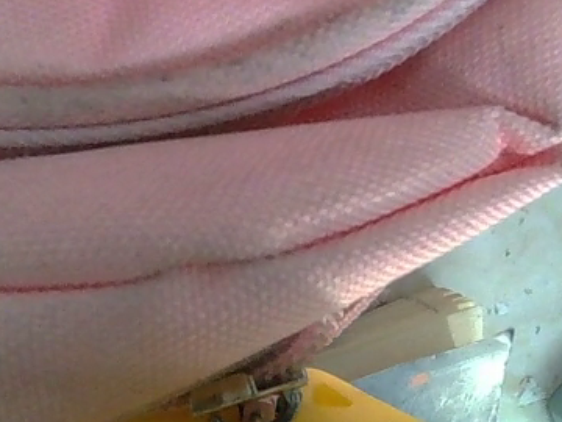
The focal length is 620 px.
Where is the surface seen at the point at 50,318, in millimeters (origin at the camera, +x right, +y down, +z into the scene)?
(-25, 12, 67)

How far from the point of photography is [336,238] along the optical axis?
0.067 m

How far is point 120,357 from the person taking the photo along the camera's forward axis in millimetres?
68

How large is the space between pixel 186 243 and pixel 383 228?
0.070 ft

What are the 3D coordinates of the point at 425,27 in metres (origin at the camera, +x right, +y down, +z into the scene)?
(0.017, -0.022, 0.073)

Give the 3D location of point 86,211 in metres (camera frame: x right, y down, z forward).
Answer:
(-0.021, 0.000, 0.066)

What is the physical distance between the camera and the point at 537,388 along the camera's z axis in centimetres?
27.7

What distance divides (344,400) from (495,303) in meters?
0.201

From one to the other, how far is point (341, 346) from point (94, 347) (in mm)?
152

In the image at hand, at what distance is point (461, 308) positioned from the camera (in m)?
0.229

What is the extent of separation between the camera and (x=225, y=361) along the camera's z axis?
7.0 centimetres

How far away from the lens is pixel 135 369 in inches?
2.72

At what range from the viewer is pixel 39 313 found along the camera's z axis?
0.219 ft

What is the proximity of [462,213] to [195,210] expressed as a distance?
0.097ft

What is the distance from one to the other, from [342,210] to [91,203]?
0.027 meters

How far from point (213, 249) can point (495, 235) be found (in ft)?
0.718

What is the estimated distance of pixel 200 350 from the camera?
0.068 metres

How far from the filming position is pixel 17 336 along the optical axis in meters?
0.067
